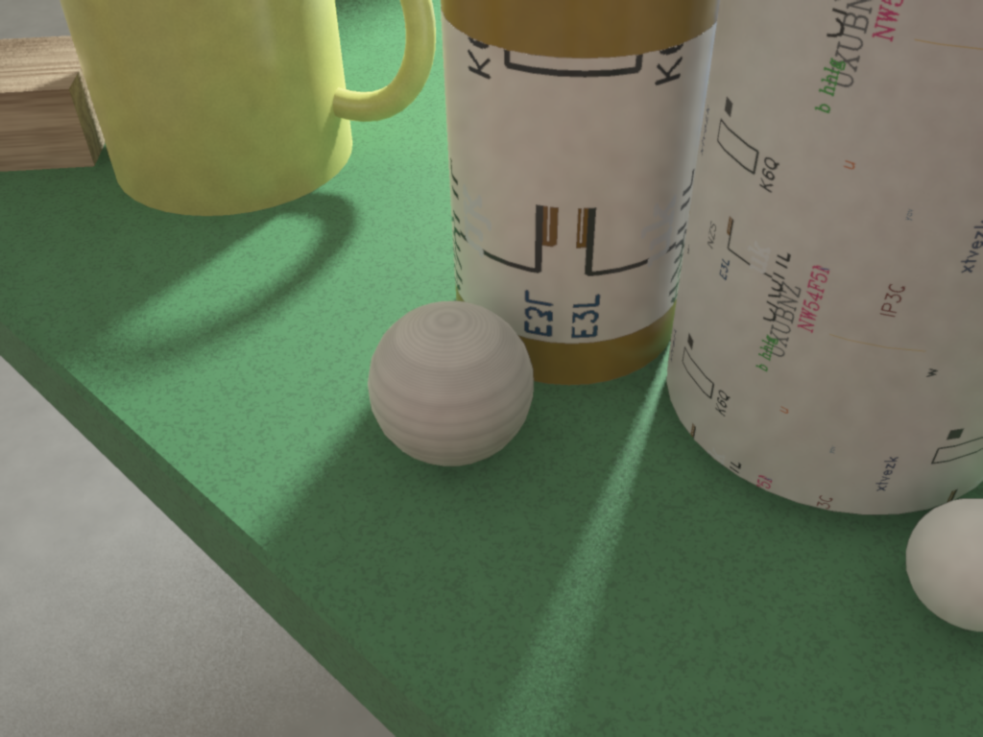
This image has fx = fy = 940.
**Can you estimate how far the ball at (450, 383) is from the spot at (540, 31)? Round it.**
0.08 metres

**Can you tell how far the ball at (450, 383) is from the camera? Round it.**
0.21 metres

**What depth would a depth sensor at the camera report for the spot at (604, 14)? Round it.**
0.19 metres

**Find out if the spot at (863, 510) is farther than 0.087 metres from the camera
True or false?**
True

**Which has the larger depth value, the spot at (666, 304) or the spot at (470, 535)?**
The spot at (666, 304)

